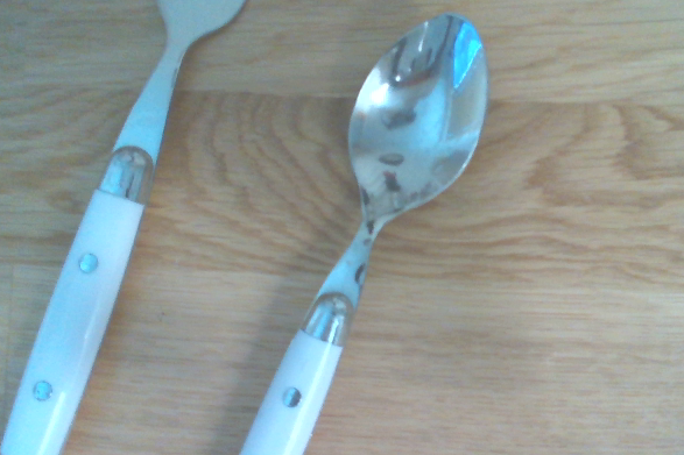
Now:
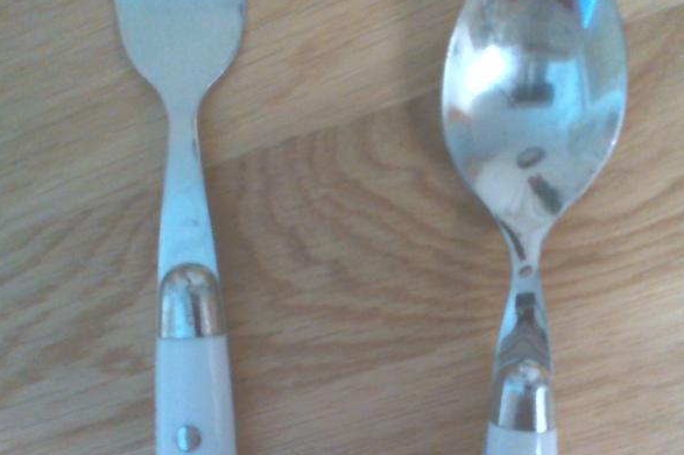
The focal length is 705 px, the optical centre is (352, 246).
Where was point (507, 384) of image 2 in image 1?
[320, 306]
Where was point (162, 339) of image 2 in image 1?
[98, 190]
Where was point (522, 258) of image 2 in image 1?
[370, 233]
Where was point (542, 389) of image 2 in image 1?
[342, 317]
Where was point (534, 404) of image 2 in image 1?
[332, 324]
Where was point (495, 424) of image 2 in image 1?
[303, 330]
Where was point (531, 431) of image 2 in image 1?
[324, 341]
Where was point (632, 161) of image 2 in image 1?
[470, 195]
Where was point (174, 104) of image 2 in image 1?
[173, 37]
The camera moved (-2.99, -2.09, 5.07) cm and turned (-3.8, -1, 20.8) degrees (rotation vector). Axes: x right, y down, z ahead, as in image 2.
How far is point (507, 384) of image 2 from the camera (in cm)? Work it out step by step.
Match in image 1: (320, 306)
Lens distortion: small
Corrected for the turn = (320, 306) rotated by (3.8, 1, -20.8) degrees = (347, 265)
Disparity in x = 347 − 507 = -160 px
Pixels from centre = 347 − 352 = -5 px
Depth = (focal length × move right − pixels from centre × move ahead) / disparity = (705 × (-2.99) − (-5) × 5.07) / (-160) = (-2107.95 − (-25.35)) / (-160) = -2082.6 / (-160) = 13.0 cm
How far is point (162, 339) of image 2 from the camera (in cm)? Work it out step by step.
Match in image 1: (98, 190)
Lens distortion: small
Corrected for the turn = (98, 190) rotated by (3.8, 1, -20.8) degrees = (99, 236)
Disparity in y = 236 − 339 = -103 px
Pixels from centre = 236 − 246 = -10 px
Depth = (focal length × move down − pixels from centre × move ahead) / disparity = (705 × (-2.09) − (-10) × 5.07) / (-103) = (-1473.45 − (-50.7)) / (-103) = -1422.75 / (-103) = 13.8 cm
